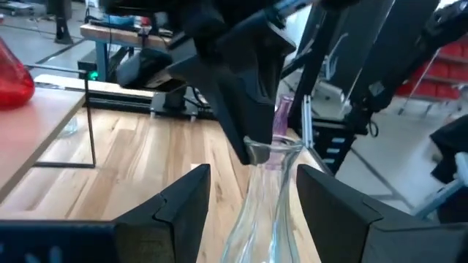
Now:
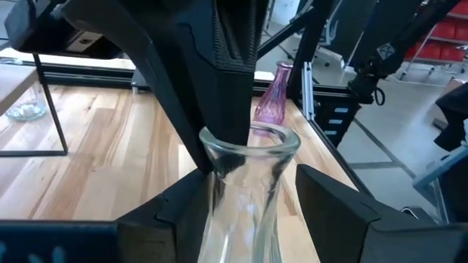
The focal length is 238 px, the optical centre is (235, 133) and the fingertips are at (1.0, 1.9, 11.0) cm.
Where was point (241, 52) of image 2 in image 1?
[268, 93]
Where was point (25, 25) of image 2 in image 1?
[135, 73]
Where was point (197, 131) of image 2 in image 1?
[241, 137]
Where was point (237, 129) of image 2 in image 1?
[266, 135]
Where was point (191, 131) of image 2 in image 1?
[238, 138]
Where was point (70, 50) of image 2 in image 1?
[147, 86]
